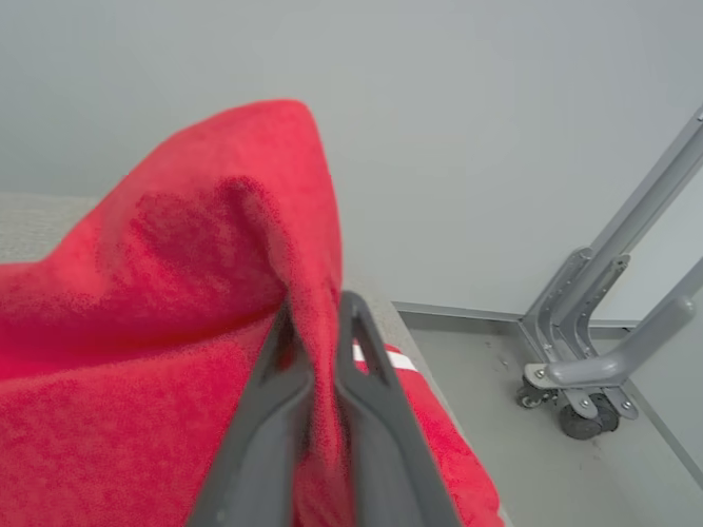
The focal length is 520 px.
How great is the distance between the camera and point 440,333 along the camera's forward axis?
0.937 metres

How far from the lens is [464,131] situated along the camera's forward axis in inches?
27.03

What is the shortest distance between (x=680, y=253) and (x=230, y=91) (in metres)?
0.804

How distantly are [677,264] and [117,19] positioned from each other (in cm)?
93.9

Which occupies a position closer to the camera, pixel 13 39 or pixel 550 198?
pixel 13 39

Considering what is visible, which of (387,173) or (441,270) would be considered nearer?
(387,173)

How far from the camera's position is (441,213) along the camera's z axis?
764 millimetres

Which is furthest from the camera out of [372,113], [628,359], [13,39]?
[628,359]

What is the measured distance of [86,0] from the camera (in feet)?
1.599

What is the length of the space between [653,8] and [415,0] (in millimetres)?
311

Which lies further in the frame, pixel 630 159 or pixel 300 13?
pixel 630 159

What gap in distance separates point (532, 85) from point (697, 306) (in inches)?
19.41

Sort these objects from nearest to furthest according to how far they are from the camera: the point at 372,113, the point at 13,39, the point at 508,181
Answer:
the point at 13,39
the point at 372,113
the point at 508,181

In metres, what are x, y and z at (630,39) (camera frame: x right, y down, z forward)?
(0.351, -0.282, 0.665)

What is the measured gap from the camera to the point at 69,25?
496mm

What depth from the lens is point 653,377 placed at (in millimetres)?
905

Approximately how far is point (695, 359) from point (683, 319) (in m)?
0.067

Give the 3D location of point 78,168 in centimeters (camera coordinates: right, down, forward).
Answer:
(-31.4, -11.0, 58.5)

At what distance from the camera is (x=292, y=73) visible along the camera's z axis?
0.584 m

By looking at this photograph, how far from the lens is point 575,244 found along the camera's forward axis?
881mm

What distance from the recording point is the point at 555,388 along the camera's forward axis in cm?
87.9

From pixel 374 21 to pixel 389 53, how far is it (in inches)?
1.54

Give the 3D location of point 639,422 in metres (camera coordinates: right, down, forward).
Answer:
(0.513, 0.283, 0.926)
